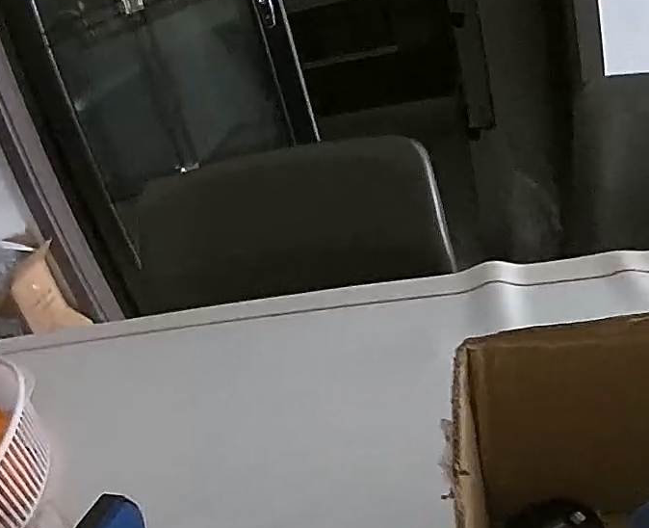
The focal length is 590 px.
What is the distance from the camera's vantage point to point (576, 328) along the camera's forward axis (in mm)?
244

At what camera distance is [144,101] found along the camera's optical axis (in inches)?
59.91

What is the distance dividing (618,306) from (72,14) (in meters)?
1.502

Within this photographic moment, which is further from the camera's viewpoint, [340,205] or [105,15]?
[105,15]

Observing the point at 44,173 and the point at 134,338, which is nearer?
the point at 134,338

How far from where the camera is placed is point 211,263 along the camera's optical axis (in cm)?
67.5

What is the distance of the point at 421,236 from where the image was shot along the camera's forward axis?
603mm

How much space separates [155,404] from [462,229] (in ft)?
5.393

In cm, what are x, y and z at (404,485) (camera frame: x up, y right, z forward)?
(-14.8, 5.3, 37.6)

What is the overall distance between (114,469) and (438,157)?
91.26 inches

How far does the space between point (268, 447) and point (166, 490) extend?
0.090 meters

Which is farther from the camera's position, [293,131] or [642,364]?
[293,131]

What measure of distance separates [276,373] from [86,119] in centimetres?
133.5

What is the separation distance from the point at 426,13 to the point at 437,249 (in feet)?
8.845

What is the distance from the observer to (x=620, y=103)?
644 mm

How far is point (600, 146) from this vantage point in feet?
2.174

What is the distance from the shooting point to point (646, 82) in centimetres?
63.5

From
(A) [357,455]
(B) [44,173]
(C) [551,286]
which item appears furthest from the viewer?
(B) [44,173]

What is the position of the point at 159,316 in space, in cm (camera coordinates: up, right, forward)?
(-5.6, -18.8, 65.3)

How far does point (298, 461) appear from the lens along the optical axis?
0.420m

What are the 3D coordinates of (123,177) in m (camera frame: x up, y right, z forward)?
(0.260, -0.589, 1.660)

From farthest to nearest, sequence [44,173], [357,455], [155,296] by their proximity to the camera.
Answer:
1. [44,173]
2. [155,296]
3. [357,455]

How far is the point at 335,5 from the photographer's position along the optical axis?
297.7 centimetres
